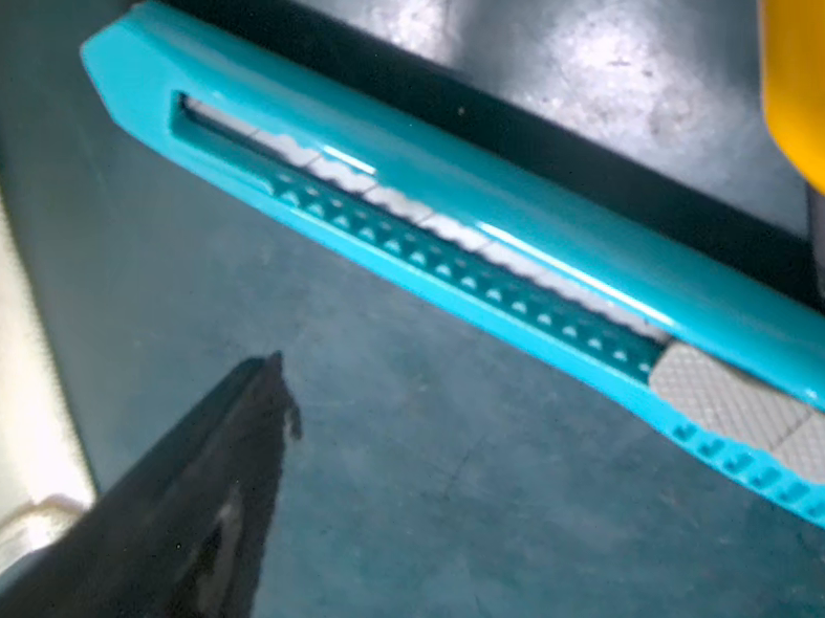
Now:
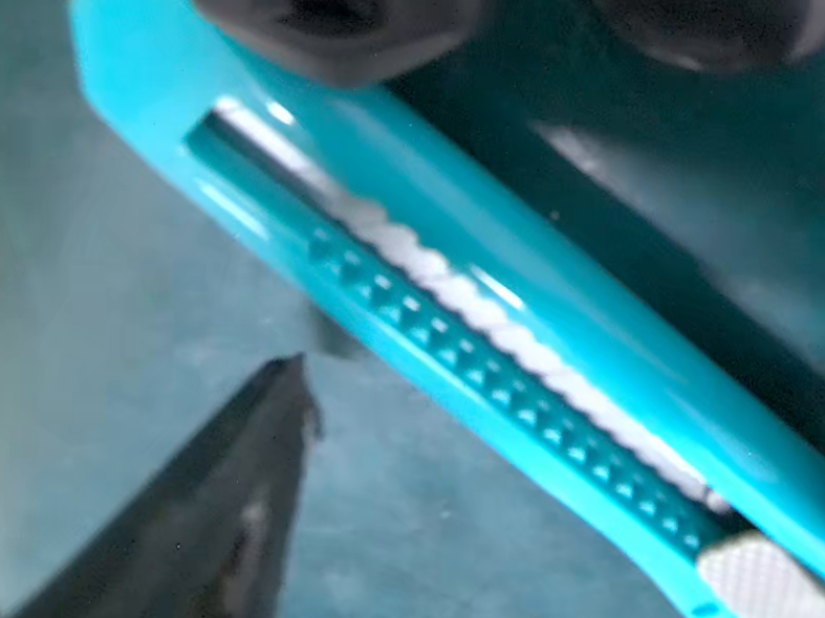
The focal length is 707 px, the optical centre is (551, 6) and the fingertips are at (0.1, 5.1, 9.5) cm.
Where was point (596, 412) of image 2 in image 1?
[534, 274]
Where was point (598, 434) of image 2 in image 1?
[540, 291]
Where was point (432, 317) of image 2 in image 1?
[379, 221]
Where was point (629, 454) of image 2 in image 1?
[574, 304]
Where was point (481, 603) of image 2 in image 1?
[467, 473]
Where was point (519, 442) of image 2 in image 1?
[473, 306]
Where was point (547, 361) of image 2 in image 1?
[478, 239]
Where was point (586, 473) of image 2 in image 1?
[534, 323]
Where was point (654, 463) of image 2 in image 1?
[600, 310]
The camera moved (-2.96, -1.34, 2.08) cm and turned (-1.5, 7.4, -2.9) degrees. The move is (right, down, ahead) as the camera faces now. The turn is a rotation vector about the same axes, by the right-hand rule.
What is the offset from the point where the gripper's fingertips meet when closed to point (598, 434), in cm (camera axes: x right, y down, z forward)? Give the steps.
Same point in image 1: (540, 291)
Lens distortion: small
Without the rotation = (540, 291) rotated by (1.5, -7.4, 2.9) degrees = (435, 270)
Disparity in y = 270 - 434 = -164 px
Pixels from centre = 270 - 6 = 264 px
Depth = (focal length × move down - pixels from centre × move ahead) / disparity = (707 × (-1.34) - 264 × 2.08) / (-164) = (-947.38 - 549.12) / (-164) = -1496.5 / (-164) = 9.1 cm
Right of the camera ≈ 0.6 cm
Down from the camera ≈ 5.2 cm
From the fingertips = (right, down, depth) - fingertips = (0.6, 5.2, 9.1) - (0.1, 5.1, 9.5) = (0.5, 0.1, -0.4) cm
Between the fingers? yes
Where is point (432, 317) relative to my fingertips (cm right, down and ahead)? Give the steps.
Same point in image 1: (379, 221)
Lens distortion: small
Without the rotation = (379, 221) rotated by (1.5, -7.4, 2.9) degrees = (270, 198)
Disparity in x = 270 - 432 = -162 px
Pixels from centre = 270 - 551 = -281 px
Depth = (focal length × move right - pixels from centre × move ahead) / disparity = (707 × (-2.96) - (-281) × 2.08) / (-162) = (-2092.72 - (-584.48)) / (-162) = -1508.24 / (-162) = 9.3 cm
Right of the camera ≈ -1.6 cm
Down from the camera ≈ 3.8 cm
From the fingertips = (right, down, depth) - fingertips = (-1.6, 3.8, 9.3) - (0.1, 5.1, 9.5) = (-1.7, -1.3, -0.2) cm
Between the fingers? maybe
